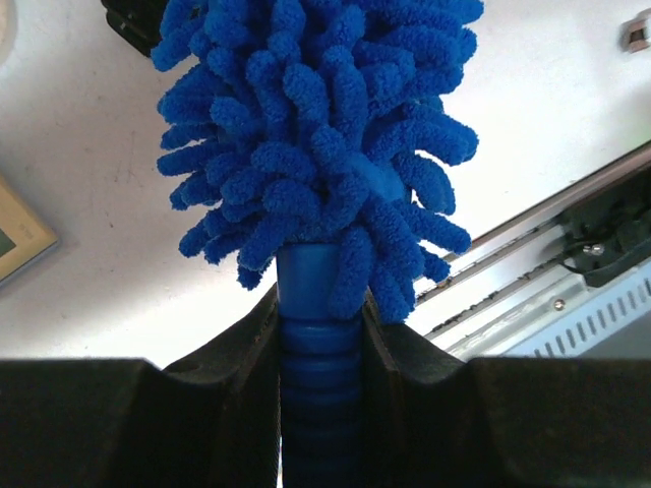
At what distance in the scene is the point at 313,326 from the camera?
0.106m

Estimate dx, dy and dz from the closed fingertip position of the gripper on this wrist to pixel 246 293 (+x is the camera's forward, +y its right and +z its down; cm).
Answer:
(11.8, -5.1, 1.5)

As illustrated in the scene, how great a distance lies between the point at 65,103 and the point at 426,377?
0.260 metres

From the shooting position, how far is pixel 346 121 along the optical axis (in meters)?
0.098

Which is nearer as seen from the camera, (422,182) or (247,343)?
(247,343)

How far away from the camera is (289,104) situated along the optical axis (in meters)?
0.100

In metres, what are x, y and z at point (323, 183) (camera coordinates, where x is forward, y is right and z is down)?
(0.101, 0.000, -0.015)

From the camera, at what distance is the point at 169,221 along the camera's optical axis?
25.1 cm

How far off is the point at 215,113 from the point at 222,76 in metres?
0.011

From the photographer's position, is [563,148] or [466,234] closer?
[466,234]

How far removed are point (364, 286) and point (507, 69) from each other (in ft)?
0.867

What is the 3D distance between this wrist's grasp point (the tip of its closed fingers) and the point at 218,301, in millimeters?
135

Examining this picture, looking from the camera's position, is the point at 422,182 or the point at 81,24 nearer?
the point at 422,182

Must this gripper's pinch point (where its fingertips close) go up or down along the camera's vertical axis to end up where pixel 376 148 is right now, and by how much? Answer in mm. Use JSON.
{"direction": "up", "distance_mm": 42}

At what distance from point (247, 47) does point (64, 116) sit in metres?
0.187

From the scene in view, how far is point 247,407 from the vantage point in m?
0.064

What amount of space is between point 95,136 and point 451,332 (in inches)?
10.90

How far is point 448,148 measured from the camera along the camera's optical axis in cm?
10.5

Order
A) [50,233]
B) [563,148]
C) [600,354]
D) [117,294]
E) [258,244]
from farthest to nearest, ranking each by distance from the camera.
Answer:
[600,354] > [563,148] > [117,294] > [50,233] > [258,244]

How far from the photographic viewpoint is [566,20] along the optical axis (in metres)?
0.298

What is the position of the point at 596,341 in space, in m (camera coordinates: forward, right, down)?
(0.335, 0.229, 0.083)

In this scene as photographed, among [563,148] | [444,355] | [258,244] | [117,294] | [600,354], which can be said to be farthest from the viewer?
[600,354]

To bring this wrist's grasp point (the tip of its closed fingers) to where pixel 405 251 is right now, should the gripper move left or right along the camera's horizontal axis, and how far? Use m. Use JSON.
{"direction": "right", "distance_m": 0.022}

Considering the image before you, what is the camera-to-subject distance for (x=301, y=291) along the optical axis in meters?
0.107

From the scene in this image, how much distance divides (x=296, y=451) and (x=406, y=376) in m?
0.058

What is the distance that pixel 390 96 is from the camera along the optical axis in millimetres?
97

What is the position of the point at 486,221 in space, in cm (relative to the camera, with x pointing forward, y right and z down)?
(30.1, 12.2, -1.7)
